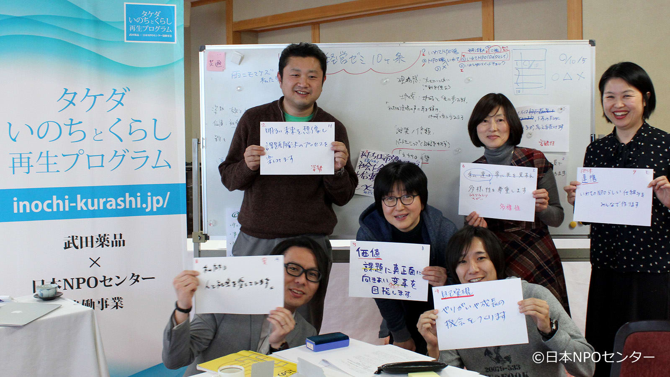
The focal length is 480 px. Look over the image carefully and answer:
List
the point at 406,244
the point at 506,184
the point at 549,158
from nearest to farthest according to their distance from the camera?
the point at 406,244
the point at 506,184
the point at 549,158

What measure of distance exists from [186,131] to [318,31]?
2262 millimetres

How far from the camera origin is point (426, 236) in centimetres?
207

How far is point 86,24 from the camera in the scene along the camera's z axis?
226 centimetres

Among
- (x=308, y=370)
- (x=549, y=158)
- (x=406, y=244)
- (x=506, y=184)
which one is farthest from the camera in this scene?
(x=549, y=158)

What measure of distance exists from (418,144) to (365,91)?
0.43m

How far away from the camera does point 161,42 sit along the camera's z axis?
2365 mm

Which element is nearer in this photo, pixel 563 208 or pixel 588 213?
pixel 588 213

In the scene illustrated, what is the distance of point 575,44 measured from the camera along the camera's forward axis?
268cm

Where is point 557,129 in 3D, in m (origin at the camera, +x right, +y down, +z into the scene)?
(1.24, -0.33, 2.66)

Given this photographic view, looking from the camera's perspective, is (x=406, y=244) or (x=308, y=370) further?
(x=406, y=244)

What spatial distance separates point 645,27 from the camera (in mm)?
3721

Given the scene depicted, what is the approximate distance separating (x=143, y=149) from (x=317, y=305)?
1.16 metres

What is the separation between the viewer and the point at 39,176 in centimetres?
221

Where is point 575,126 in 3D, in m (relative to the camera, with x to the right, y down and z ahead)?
(1.36, -0.35, 2.68)

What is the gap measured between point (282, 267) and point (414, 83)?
1.60 m

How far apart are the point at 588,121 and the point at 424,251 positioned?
153 centimetres

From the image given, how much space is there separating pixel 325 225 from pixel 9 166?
1.47 metres

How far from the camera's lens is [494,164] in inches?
88.5

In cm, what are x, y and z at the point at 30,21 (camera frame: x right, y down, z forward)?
(-137, -75, 215)

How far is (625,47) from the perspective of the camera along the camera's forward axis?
378 cm

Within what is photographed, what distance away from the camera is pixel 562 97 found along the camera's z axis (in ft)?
8.77
